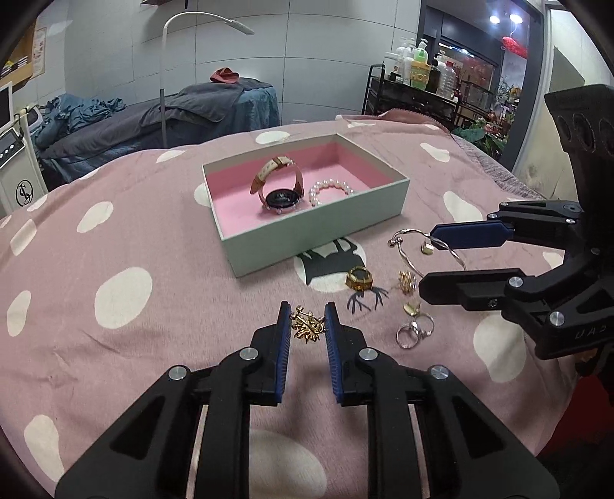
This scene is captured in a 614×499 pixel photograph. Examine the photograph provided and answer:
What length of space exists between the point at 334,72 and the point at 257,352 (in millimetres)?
1430

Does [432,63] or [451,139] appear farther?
[432,63]

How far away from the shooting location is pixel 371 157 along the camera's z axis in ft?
0.88

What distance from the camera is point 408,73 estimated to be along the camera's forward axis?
69.2 cm

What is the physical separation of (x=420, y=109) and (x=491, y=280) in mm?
936

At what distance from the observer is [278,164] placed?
0.23m

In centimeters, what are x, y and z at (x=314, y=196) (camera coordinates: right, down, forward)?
(0.9, -6.1, 27.4)

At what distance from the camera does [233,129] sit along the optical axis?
78.0 centimetres

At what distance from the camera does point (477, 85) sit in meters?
2.83

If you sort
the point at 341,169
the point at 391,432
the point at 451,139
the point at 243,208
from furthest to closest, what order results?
the point at 451,139 > the point at 341,169 > the point at 243,208 > the point at 391,432

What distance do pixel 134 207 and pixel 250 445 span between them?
0.31 m

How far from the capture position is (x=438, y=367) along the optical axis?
0.07 metres

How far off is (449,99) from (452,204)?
0.79 m

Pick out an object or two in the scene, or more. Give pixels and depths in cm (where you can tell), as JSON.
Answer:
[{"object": "gold stud", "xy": [407, 282], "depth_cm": 18.5}, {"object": "pale green box", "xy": [315, 238], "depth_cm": 21.6}, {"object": "pearl bracelet", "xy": [330, 190]}, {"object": "watch", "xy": [282, 198], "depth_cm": 26.8}, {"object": "small gold brooch", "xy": [307, 327], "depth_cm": 12.0}, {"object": "gold ring", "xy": [359, 278]}]

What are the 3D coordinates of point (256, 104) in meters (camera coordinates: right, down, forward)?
(-0.196, -0.570, 0.799)

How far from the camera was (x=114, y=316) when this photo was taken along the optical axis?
146 millimetres

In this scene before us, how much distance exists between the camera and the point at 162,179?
306mm

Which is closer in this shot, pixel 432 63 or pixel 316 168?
pixel 316 168
